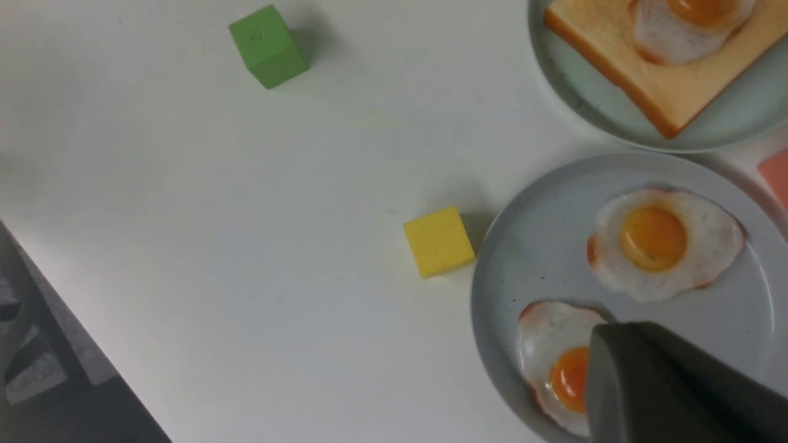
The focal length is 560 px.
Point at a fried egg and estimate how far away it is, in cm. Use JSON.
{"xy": [666, 242], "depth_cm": 34.4}
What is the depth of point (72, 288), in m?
0.410
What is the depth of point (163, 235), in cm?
40.7
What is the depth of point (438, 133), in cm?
39.0
